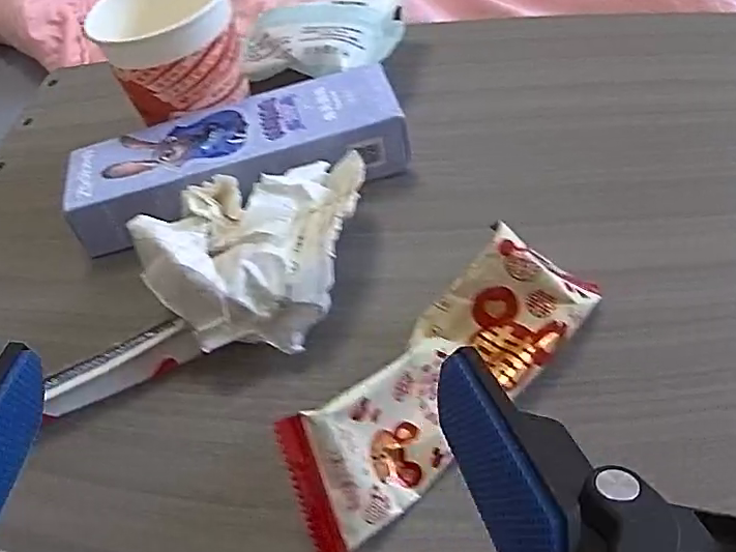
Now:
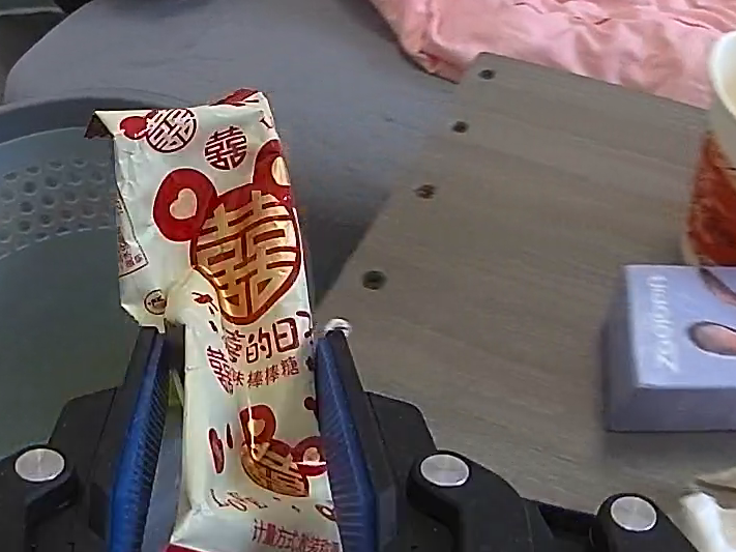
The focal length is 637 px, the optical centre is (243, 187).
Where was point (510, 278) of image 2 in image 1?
[40, 196]
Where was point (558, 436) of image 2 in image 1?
[59, 271]
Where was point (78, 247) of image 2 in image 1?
out of view
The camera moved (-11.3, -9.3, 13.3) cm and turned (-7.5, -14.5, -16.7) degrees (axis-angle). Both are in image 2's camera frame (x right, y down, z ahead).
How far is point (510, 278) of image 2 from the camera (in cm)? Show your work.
Same point in image 1: (40, 196)
Lens distortion: too large to triangulate
Depth by eye ≈ 21.7 cm
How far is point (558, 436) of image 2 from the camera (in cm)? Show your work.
Same point in image 1: (59, 271)
Lens distortion: too large to triangulate
Depth by eye ≈ 17.1 cm
